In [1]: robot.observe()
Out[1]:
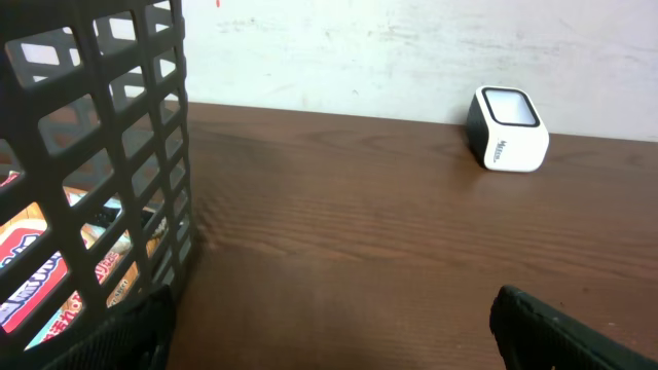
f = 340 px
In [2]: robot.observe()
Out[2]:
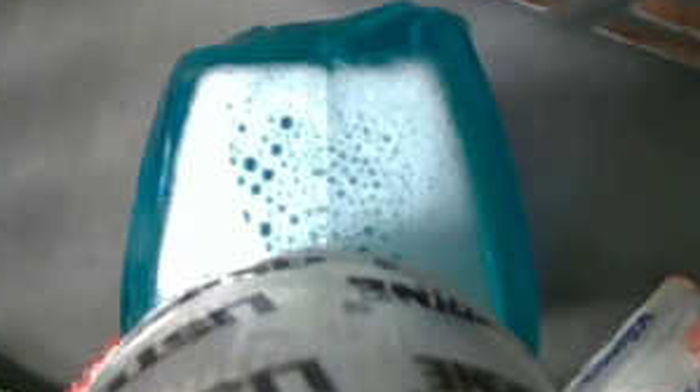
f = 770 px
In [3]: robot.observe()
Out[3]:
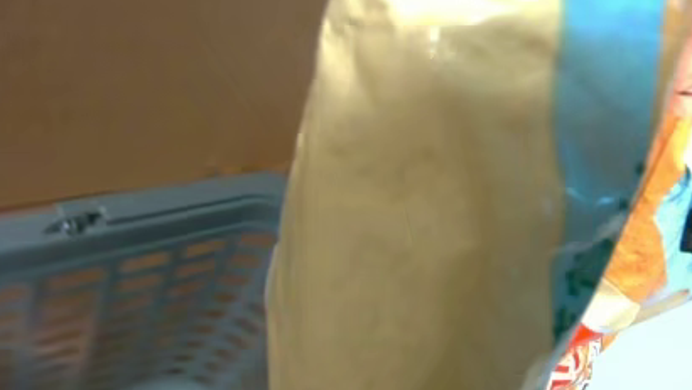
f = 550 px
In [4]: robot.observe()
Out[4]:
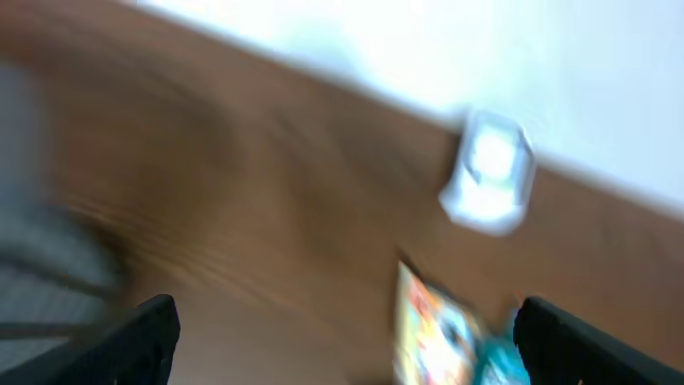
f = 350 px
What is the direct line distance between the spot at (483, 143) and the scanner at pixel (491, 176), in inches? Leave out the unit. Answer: 1.7
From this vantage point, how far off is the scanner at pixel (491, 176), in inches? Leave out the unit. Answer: 17.4
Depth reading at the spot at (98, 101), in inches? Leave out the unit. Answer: 17.4
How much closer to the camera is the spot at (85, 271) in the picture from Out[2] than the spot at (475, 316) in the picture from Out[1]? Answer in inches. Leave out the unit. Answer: 3.3
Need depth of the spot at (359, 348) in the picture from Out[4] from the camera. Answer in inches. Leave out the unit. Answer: 15.6
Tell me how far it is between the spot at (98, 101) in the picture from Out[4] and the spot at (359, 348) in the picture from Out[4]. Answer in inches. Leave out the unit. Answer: 17.6
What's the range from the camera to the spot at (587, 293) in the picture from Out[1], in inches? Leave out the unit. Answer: 12.2
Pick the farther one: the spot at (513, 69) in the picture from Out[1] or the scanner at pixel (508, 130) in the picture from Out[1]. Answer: spot at (513, 69) in the picture from Out[1]
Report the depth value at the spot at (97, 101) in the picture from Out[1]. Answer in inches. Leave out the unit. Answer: 5.0
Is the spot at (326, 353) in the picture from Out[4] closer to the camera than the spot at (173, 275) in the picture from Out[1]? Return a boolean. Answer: False
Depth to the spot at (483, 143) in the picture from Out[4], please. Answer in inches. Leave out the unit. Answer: 17.4
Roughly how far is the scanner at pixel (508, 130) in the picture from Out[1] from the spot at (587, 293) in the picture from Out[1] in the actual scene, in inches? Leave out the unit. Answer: 8.8
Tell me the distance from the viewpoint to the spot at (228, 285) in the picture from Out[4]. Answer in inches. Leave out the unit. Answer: 15.4
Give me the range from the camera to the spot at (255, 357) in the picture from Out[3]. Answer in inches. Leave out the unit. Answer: 17.5
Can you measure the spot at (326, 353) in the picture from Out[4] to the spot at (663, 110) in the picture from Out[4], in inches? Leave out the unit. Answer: 19.6
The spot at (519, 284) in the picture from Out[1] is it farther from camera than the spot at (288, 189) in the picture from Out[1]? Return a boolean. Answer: False
